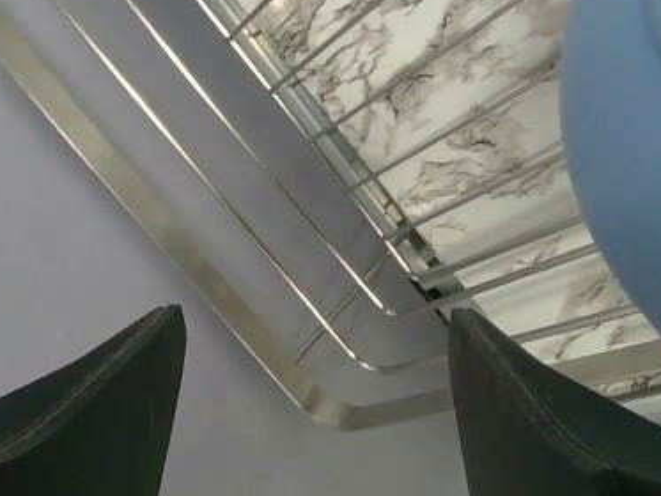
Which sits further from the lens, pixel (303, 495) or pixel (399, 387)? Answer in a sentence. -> Seen from the camera, of pixel (399, 387) and pixel (303, 495) the further one is pixel (399, 387).
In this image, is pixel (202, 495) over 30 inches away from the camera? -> no
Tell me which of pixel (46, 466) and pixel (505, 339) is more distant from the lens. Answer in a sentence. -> Checking pixel (46, 466) against pixel (505, 339), the farther from the camera turns out to be pixel (505, 339).
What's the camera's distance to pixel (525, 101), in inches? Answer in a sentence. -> From where the picture was taken, pixel (525, 101) is about 10.5 inches away.
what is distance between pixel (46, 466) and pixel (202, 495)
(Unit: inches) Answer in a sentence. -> Going straight from pixel (46, 466) to pixel (202, 495) covers 7.7 inches.
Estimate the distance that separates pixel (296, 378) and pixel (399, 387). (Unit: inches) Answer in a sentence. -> Measured in 3D, the distance from pixel (296, 378) to pixel (399, 387) is 2.5 inches.
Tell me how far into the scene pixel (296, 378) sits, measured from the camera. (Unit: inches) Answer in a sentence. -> Pixel (296, 378) lies at roughly 12.2 inches from the camera.
